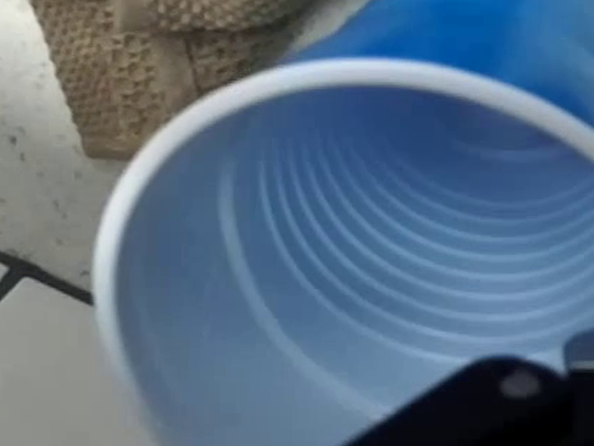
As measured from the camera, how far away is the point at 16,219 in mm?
337

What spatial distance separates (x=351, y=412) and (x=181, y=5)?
0.353ft

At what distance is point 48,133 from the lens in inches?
12.38

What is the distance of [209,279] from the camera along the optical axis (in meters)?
0.183

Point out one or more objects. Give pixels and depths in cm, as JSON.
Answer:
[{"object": "blue cup", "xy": [407, 252], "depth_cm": 21.3}]

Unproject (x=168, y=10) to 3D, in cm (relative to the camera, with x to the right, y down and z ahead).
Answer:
(-2.8, -4.9, 24.9)

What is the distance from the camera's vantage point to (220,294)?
0.606 feet

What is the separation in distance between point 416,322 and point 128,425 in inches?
5.50

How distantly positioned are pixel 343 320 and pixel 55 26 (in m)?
0.131

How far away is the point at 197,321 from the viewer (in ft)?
0.588

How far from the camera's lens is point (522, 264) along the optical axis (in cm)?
21.3

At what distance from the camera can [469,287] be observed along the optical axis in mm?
210

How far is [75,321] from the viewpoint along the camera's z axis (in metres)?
0.339

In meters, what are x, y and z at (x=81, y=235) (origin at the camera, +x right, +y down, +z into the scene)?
(-0.063, 0.003, 0.334)
